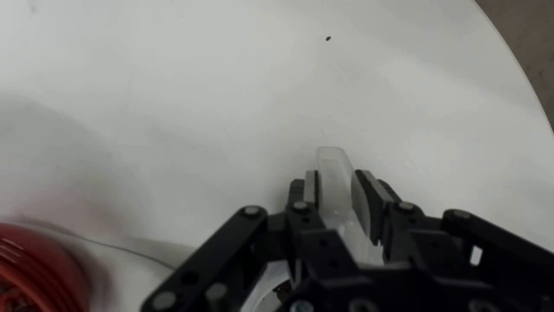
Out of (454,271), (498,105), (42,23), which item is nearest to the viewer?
(454,271)

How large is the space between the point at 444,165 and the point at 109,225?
272 millimetres

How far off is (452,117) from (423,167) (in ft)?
0.14

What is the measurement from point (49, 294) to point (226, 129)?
0.495 ft

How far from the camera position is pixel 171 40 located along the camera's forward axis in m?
0.22

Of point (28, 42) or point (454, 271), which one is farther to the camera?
point (28, 42)

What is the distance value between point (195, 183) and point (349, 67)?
14.5 centimetres

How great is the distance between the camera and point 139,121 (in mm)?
234

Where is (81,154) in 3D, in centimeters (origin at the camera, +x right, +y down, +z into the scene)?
(-14.7, -0.2, 24.0)

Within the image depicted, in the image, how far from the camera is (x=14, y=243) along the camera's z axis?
19.5cm

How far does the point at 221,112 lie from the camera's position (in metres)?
0.23

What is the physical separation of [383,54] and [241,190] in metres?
0.15

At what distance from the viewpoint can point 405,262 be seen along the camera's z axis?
0.10 m

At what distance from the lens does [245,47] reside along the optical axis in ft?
0.73

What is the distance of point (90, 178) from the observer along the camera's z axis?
246 millimetres

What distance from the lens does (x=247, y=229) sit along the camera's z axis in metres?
0.11

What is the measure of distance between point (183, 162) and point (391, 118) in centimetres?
16.2

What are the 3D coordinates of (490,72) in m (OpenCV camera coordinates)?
(0.156, -0.061, 0.231)

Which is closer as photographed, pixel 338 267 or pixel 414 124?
pixel 338 267

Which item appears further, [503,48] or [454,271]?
[503,48]

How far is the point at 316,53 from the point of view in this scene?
0.22 m

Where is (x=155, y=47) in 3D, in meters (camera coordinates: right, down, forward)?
(-0.084, -0.076, 0.220)

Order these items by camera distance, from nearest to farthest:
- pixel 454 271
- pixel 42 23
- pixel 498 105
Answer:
pixel 454 271
pixel 42 23
pixel 498 105
